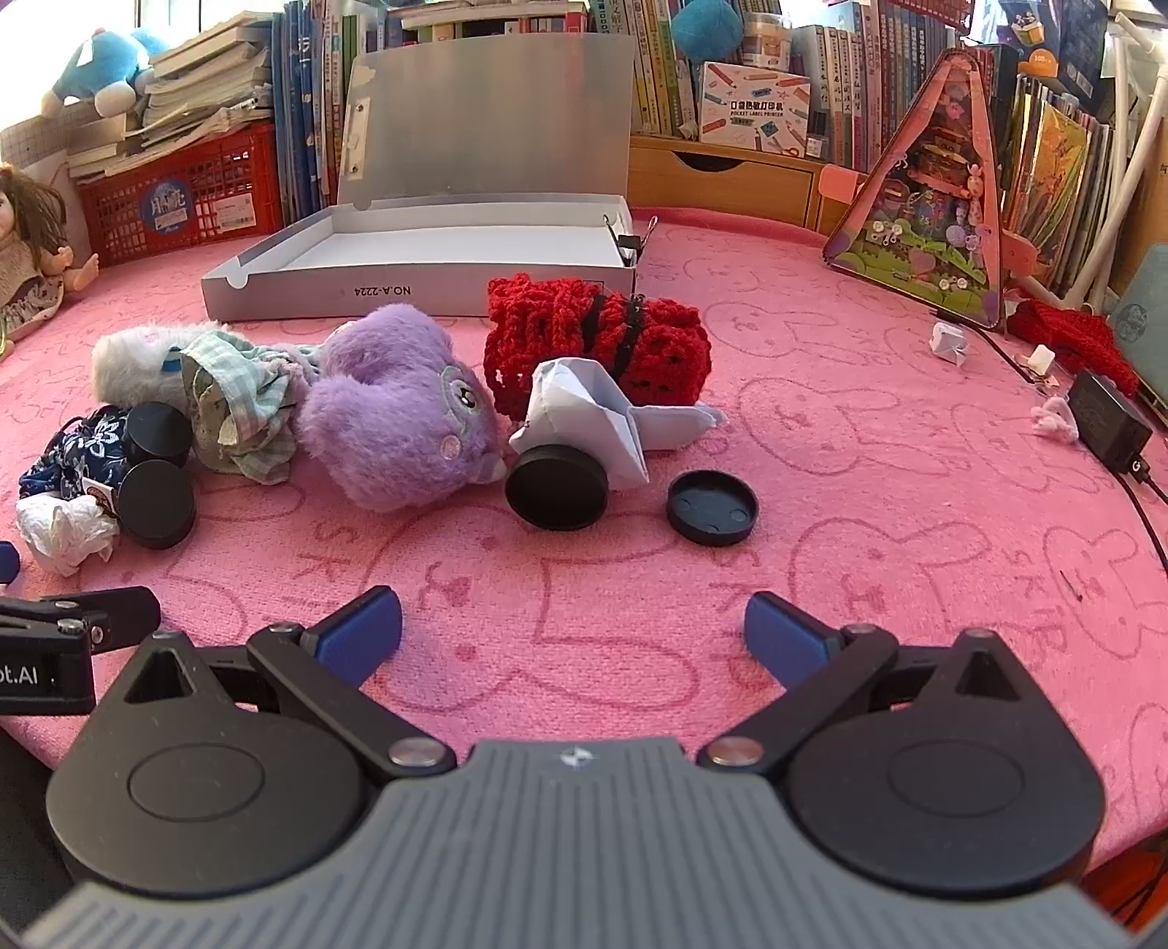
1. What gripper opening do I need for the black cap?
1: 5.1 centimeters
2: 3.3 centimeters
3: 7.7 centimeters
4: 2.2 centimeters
2
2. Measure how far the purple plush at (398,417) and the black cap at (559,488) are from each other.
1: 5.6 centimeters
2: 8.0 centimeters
1
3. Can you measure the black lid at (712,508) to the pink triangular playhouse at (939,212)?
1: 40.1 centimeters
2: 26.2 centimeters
1
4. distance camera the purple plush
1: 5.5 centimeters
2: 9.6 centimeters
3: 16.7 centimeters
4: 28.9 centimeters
3
